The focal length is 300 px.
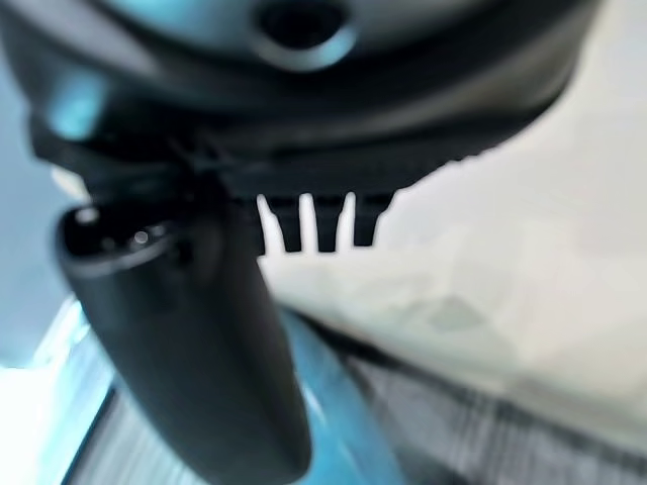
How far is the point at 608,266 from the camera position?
15.9 centimetres

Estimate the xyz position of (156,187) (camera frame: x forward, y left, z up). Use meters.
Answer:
(0.062, 0.034, 0.013)

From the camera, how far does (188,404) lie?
0.077 m

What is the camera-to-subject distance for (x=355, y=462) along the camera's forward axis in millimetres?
289

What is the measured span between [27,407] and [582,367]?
4.179 ft

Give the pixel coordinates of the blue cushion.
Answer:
[334,423]

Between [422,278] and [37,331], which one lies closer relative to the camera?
[422,278]

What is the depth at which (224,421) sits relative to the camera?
0.273 ft

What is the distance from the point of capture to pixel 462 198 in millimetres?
206

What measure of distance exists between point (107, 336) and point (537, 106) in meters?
0.097

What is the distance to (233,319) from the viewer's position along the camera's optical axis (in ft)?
0.243

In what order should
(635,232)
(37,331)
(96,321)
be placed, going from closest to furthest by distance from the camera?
(96,321)
(635,232)
(37,331)

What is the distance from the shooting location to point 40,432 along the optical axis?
33.68 inches

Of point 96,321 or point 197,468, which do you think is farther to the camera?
point 197,468

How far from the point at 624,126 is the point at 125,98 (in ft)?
0.809

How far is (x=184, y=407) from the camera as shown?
78 mm

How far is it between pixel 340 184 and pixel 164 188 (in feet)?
0.119

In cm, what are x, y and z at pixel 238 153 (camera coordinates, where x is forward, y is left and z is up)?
(5.7, 1.6, 1.9)
